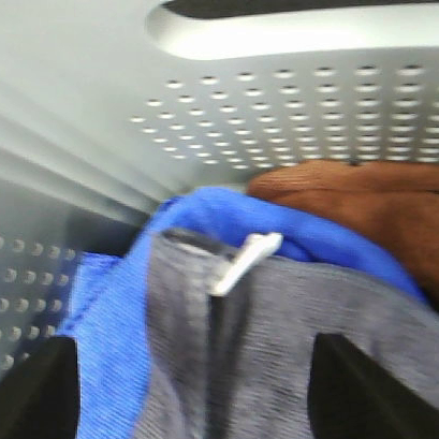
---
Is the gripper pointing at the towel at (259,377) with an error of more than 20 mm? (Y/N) Y.
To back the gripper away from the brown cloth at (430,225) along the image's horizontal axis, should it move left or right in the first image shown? left
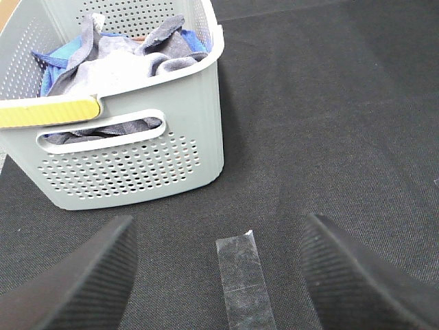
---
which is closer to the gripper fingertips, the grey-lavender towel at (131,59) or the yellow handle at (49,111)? yellow handle
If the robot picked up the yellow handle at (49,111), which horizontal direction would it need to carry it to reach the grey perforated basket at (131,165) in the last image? right
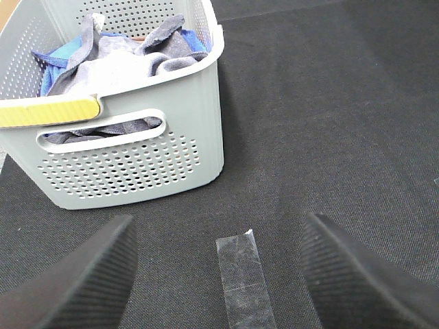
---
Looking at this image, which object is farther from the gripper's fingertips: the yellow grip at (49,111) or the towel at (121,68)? towel
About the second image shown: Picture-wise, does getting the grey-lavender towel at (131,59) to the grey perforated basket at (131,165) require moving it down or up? down
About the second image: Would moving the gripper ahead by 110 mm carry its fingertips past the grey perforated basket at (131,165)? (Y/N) N.
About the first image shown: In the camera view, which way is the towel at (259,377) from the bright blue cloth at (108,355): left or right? right
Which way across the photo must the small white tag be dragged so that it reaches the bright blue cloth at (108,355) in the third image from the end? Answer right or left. left
